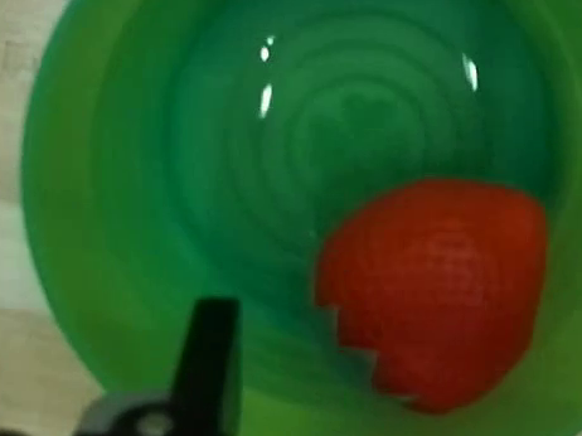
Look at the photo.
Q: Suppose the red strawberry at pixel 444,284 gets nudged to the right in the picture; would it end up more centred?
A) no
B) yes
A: A
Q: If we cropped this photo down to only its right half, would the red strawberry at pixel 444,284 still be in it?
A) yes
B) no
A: A
